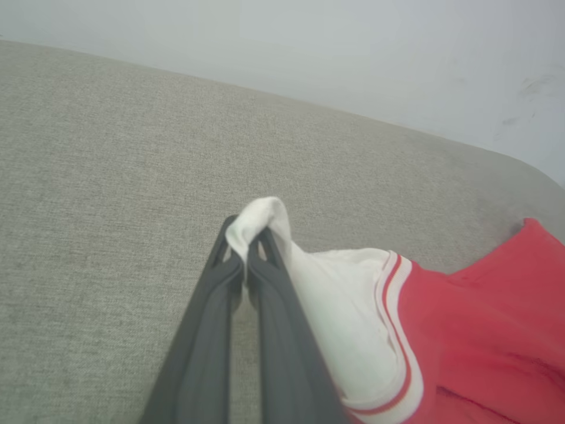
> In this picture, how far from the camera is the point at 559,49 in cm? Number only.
63
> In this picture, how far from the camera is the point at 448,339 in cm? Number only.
20
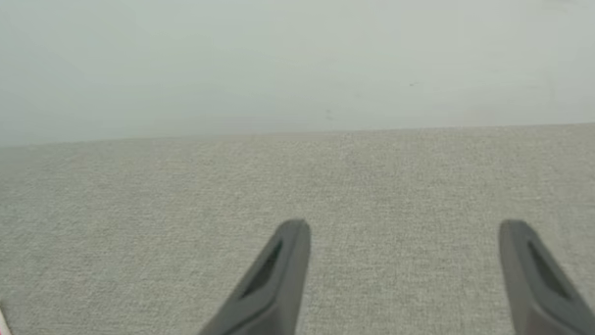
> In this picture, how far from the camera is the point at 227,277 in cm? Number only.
29
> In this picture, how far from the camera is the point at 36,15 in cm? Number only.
64
